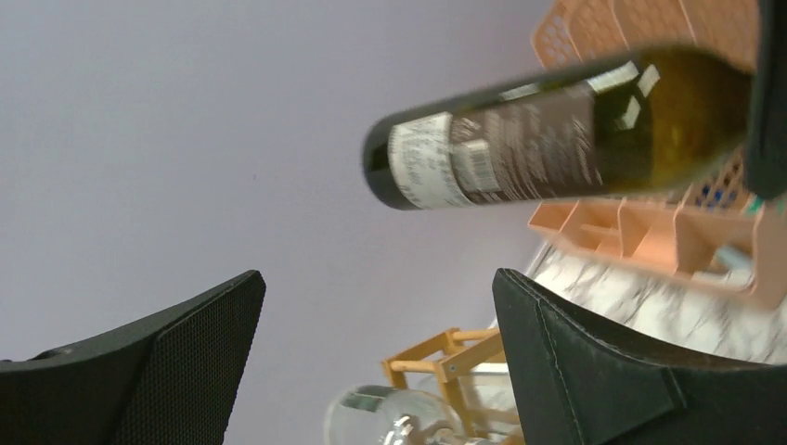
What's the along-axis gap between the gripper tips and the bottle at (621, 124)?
About 62 mm, forward only.
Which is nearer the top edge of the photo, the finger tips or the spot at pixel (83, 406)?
The finger tips are nearer the top of the photo than the spot at pixel (83, 406).
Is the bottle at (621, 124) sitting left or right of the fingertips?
Easy: right.
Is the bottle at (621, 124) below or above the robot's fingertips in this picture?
In the picture, the bottle at (621, 124) is above the robot's fingertips.
